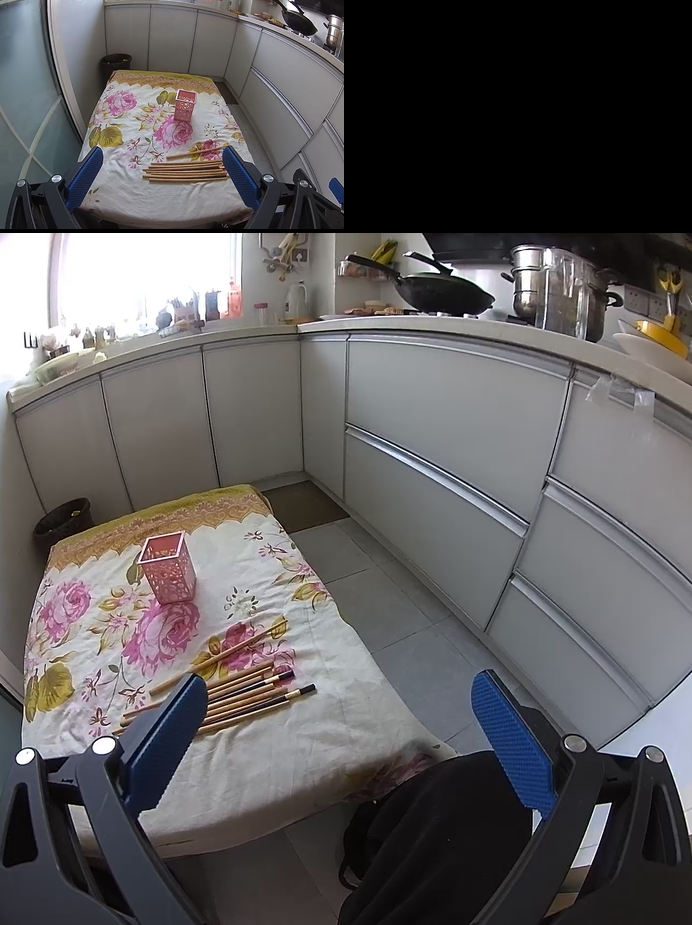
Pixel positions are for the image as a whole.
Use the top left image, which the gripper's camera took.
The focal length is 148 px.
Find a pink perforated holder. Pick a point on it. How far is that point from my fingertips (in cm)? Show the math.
Where the fingertips would meet: pixel (163, 145), depth ≈ 13.1 cm
Pink perforated holder: pixel (185, 105), depth ≈ 54.4 cm
Ahead = object depth − fingertip depth = 54.4 − 13.1 = 41.3 cm
Right of the fingertips ≈ 8.1 cm
Down from the fingertips ≈ -4.2 cm
Total distance = √(ahead² + right² + down²) = √(41.3² + 8.1² + (-4.2)²) = 42.3 cm
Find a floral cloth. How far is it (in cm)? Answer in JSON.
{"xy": [125, 132], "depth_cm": 52.0}
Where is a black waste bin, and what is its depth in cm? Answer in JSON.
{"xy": [116, 65], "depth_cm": 103.5}
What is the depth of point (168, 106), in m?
0.67
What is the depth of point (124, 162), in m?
0.42
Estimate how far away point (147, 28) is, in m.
1.14
